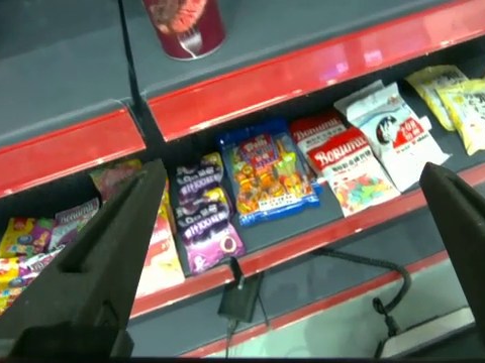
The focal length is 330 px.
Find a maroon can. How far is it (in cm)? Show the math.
Pixel: (186, 19)
Edge pixels: (156, 29), (223, 29)
Span in pixels = 223 - 156 = 67 px
Actual span ~ 6.1 cm
Depth = focal length * actual span / span in pixels = 330 * 6.1 / 67 = 30.0 cm
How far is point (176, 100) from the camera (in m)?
0.296
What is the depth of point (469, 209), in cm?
10.0
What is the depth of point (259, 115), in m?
0.761
